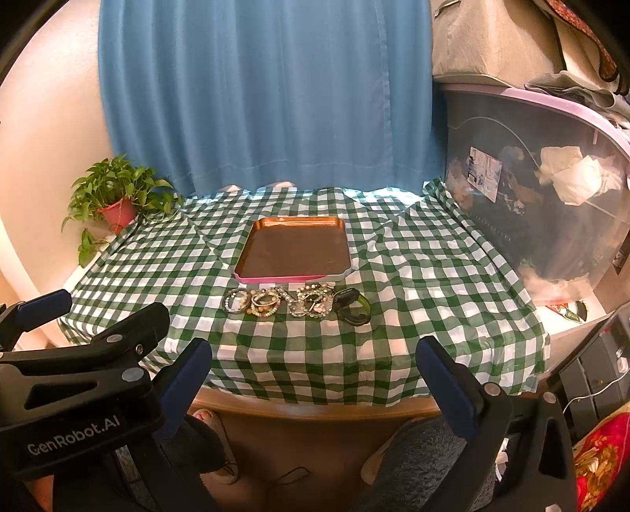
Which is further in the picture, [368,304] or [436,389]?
[368,304]

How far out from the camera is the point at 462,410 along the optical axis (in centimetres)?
6.4

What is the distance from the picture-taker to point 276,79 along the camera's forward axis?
60.5 centimetres

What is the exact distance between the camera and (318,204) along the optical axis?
0.758m

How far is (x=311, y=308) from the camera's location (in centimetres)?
43.4

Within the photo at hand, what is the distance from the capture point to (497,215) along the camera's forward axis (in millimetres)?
457

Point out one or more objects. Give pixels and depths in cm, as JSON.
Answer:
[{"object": "loose checked cloth", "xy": [433, 276], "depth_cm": 48.1}]

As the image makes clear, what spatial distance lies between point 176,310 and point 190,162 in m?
0.586

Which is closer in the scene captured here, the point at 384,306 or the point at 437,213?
the point at 384,306

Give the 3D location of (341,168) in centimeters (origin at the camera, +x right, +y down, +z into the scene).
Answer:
(9.1, -32.7, 75.2)

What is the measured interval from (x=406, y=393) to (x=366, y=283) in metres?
0.231

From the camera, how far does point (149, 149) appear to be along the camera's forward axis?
700 millimetres

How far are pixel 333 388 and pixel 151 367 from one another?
1.281ft

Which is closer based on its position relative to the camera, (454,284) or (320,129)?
(454,284)

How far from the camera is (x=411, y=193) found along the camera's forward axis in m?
0.811

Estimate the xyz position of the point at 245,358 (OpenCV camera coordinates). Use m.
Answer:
(-0.111, 0.147, 0.359)

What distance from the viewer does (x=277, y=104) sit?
668 millimetres

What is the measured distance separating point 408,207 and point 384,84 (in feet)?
1.323
